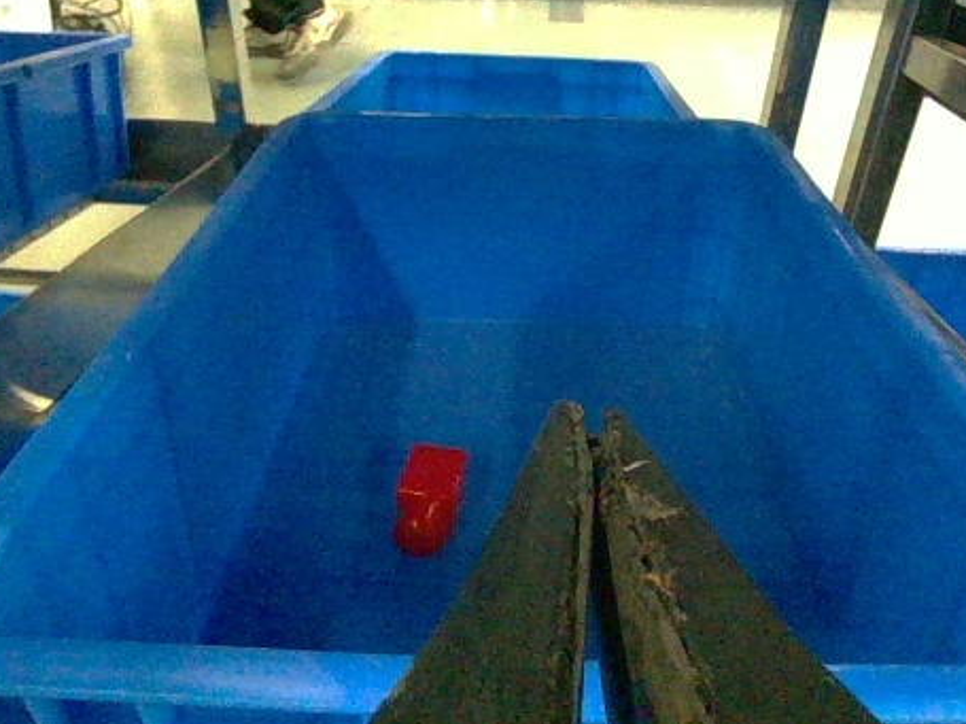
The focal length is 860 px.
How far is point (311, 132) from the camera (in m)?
0.581
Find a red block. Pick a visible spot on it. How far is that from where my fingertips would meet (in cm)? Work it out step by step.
Where the fingertips would meet: at (569, 444), depth ~ 10.1 cm
Red block: at (432, 500), depth ~ 42.6 cm
Forward = object depth - fingertip depth = 42.6 - 10.1 = 32.5 cm
Right of the fingertips ~ -4.0 cm
Down from the fingertips ~ 10.1 cm
Total distance = sqrt(forward**2 + right**2 + down**2) = sqrt(32.5**2 + (-4.0)**2 + 10.1**2) = 34.3 cm
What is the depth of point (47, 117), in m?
0.875
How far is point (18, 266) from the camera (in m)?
0.887
